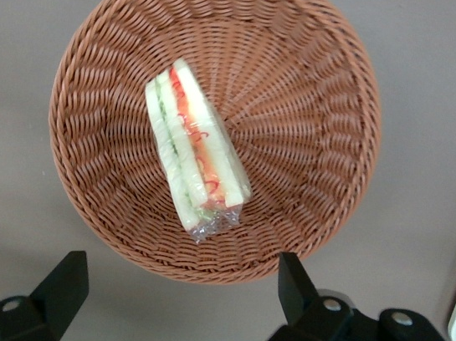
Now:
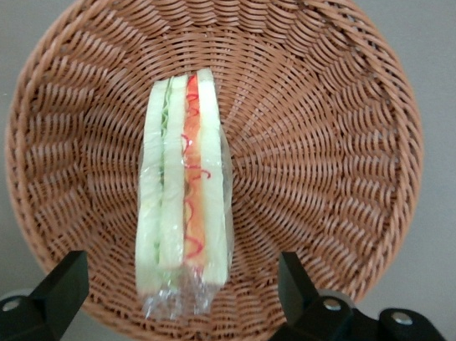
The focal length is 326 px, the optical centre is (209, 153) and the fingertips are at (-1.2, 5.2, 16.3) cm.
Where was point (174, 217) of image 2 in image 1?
[191, 170]
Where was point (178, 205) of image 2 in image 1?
[191, 161]
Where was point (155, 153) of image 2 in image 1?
[163, 134]
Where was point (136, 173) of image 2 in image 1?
[159, 159]
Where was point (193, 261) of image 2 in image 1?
[215, 195]
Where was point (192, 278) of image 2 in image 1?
[218, 207]
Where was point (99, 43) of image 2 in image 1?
[94, 71]
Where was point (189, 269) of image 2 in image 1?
[214, 201]
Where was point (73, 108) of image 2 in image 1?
[94, 128]
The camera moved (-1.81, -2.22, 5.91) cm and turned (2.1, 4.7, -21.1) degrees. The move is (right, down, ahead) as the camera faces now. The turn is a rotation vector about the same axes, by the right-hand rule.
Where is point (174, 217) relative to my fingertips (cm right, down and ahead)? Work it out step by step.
Match in image 1: (191, 170)
Lens distortion: small
Corrected for the turn = (191, 170) rotated by (-2.1, -4.7, 21.1) degrees = (157, 169)
Shift in y = 169 - 217 = -48 px
Pixels from centre = 169 - 153 = 16 px
Depth = (focal length * move down - pixels from centre * move ahead) / shift = (326 * (-2.22) - 16 * 5.91) / (-48) = (-723.72 - 94.56) / (-48) = -818.28 / (-48) = 17.0 cm
Right of the camera = (x - centre x) * depth / focal length = (174 - 209) * 17.0 / 326 = -1.8 cm
Down from the camera = (y - centre y) * depth / focal length = (217 - 153) * 17.0 / 326 = 3.3 cm
Offset = (right, down, depth) - fingertips = (-1.8, 3.3, 17.0) - (-1.2, 5.2, 16.3) = (-0.6, -1.9, 0.7) cm
Between the fingers? maybe
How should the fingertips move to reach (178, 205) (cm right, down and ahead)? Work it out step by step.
Match in image 1: (191, 161)
Lens distortion: small
Corrected for the turn = (191, 161) rotated by (-2.1, -4.7, 21.1) degrees = (161, 161)
Shift in y = 161 - 205 = -44 px
Pixels from centre = 161 - 153 = 8 px
Depth = (focal length * move down - pixels from centre * move ahead) / shift = (326 * (-2.22) - 8 * 5.91) / (-44) = (-723.72 - 47.28) / (-44) = -771 / (-44) = 17.5 cm
Right of the camera = (x - centre x) * depth / focal length = (178 - 209) * 17.5 / 326 = -1.7 cm
Down from the camera = (y - centre y) * depth / focal length = (205 - 153) * 17.5 / 326 = 2.8 cm
Offset = (right, down, depth) - fingertips = (-1.7, 2.8, 17.5) - (-1.2, 5.2, 16.3) = (-0.5, -2.4, 1.2) cm
Between the fingers? no
